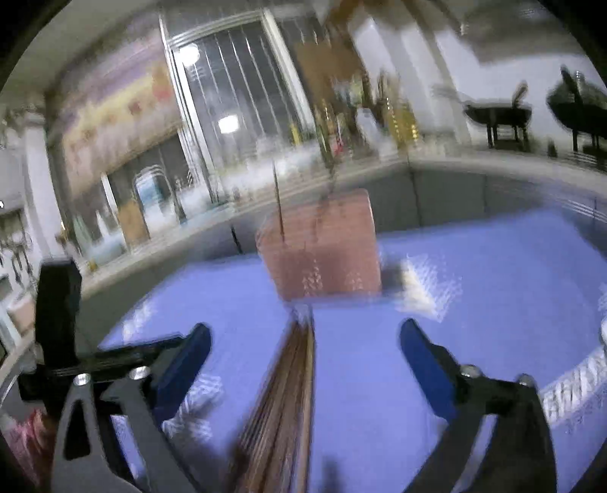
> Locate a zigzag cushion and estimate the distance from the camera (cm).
Not visible
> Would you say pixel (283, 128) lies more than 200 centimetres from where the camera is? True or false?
False
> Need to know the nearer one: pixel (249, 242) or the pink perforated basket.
The pink perforated basket
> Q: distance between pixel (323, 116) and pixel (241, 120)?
53.5 centimetres
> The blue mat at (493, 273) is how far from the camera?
25.9 centimetres
